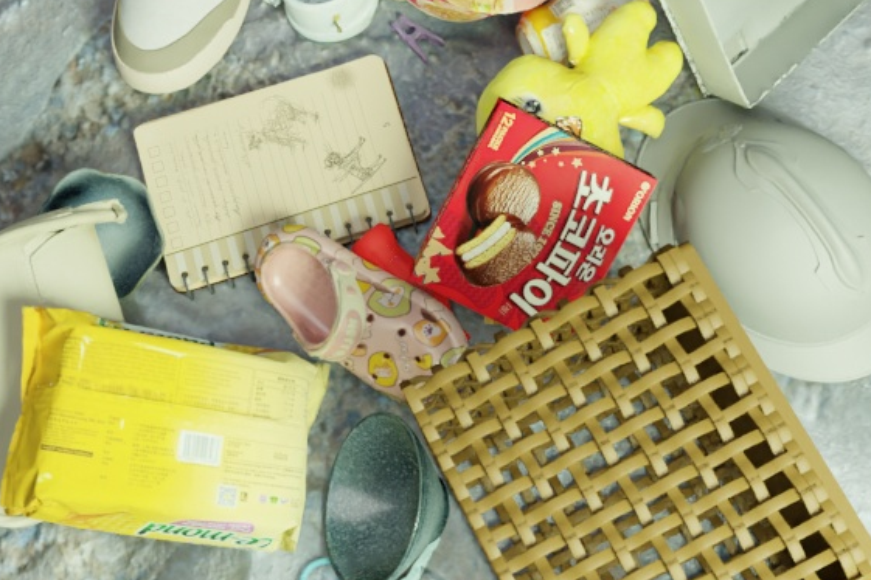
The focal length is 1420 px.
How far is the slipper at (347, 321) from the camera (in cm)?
111.3
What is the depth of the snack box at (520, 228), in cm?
109.6
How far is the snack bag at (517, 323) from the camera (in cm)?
114.7
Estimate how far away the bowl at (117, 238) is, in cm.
117.6
